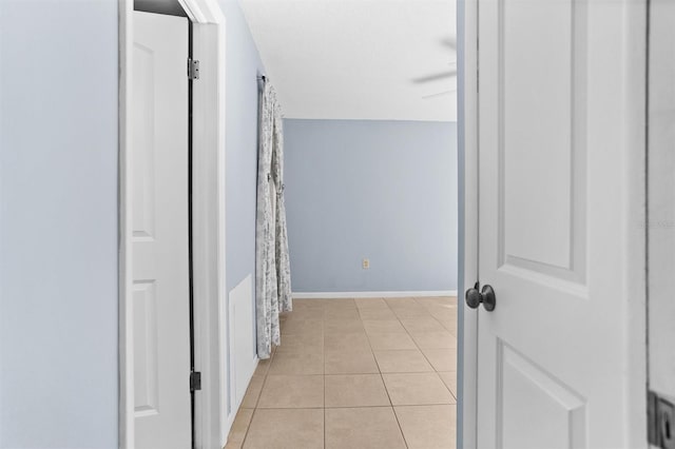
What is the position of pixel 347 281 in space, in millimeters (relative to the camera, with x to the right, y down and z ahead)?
(141, 810, 5055)

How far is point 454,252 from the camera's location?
5172 mm

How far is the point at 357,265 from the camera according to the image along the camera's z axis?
5.06 m

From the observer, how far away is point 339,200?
505 centimetres

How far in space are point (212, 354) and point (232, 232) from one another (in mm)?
668

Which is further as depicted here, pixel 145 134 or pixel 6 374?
pixel 145 134

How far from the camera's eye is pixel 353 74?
3490 mm

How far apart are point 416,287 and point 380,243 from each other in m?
0.80

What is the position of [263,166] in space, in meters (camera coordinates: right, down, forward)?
(-0.60, -0.47, 2.90)

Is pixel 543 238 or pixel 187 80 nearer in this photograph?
pixel 543 238

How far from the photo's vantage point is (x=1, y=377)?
0.55 m

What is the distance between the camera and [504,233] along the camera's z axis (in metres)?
0.93

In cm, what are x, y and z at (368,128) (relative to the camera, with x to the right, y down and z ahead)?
(44, -136, 506)

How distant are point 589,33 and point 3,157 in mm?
992

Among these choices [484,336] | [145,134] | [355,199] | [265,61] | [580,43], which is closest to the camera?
[580,43]

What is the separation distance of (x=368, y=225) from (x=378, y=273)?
700 millimetres

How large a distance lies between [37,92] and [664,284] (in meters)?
1.04

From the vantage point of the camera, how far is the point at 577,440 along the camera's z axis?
668mm

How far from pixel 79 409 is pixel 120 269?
313 mm

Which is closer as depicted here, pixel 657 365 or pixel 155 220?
pixel 657 365

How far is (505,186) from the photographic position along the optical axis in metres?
0.92

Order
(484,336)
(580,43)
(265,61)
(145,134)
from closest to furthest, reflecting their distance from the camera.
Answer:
(580,43)
(484,336)
(145,134)
(265,61)

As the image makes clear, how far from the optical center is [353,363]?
2.80m
